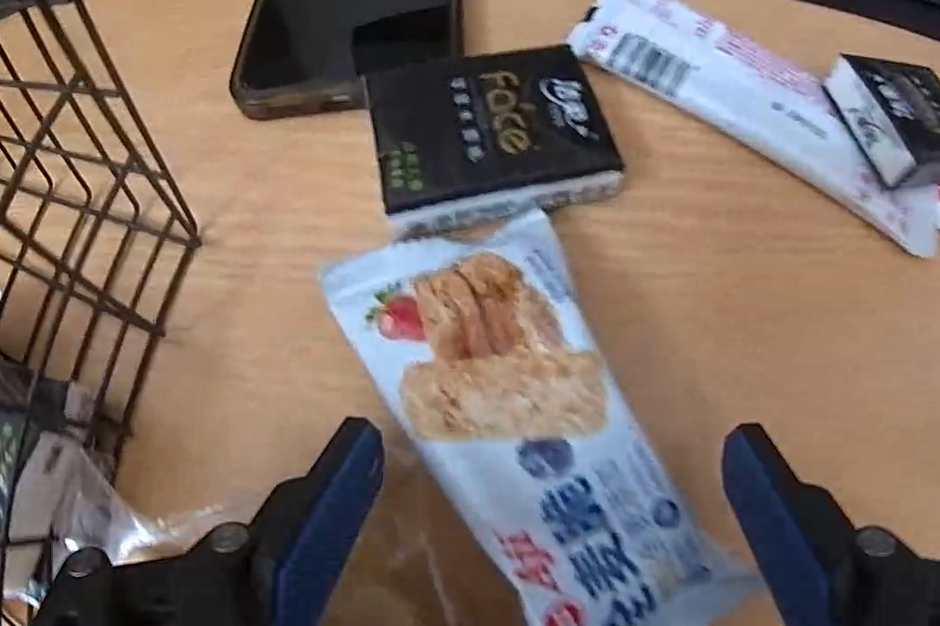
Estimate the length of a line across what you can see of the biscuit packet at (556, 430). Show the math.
True size ≈ 4.2 cm
Edge pixels: (441, 490), (623, 397)
Size in the image = √((623 - 441)² + (490 - 397)²) = 204 px
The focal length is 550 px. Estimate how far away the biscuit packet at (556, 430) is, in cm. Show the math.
Depth = focal length · true size / size in the image = 550 · 4.2 / 204 = 11.3 cm
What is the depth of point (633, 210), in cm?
15.8
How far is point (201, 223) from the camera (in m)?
0.14
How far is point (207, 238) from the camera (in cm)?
14.1
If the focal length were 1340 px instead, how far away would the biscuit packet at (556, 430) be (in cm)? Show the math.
Depth = focal length · true size / size in the image = 1340 · 4.2 / 204 = 27.6 cm
